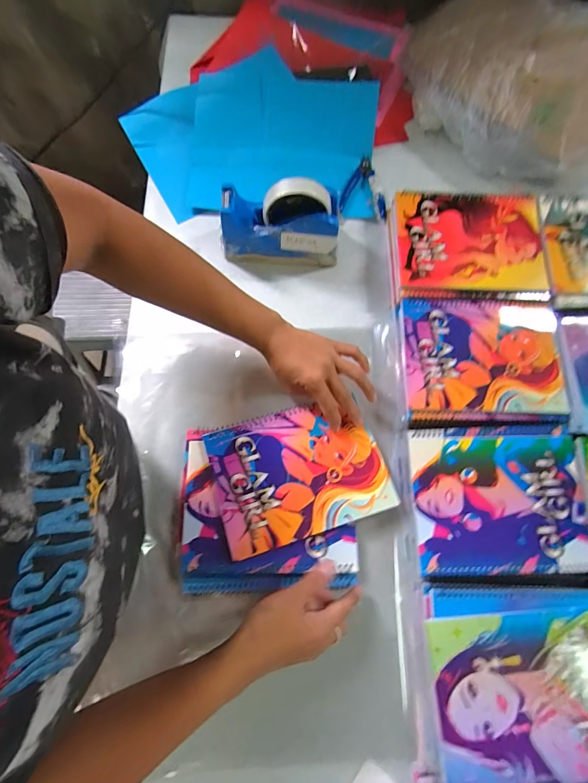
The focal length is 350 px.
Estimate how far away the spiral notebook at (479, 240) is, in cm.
47.3
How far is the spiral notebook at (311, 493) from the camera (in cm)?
41.5
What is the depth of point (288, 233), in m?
0.423
